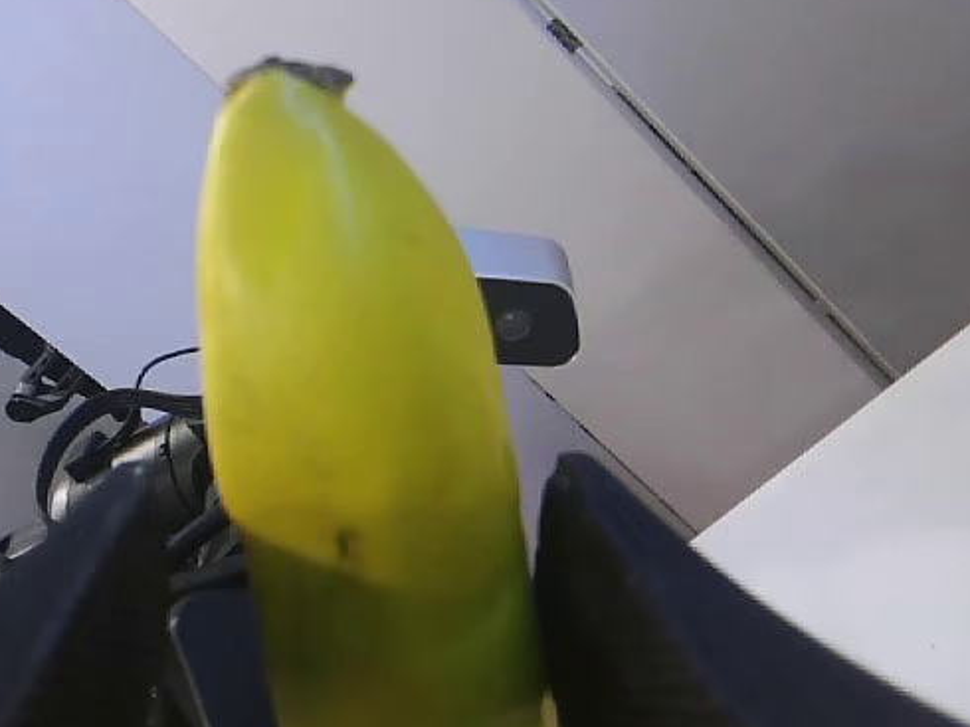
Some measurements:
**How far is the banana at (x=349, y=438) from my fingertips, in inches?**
0.9in

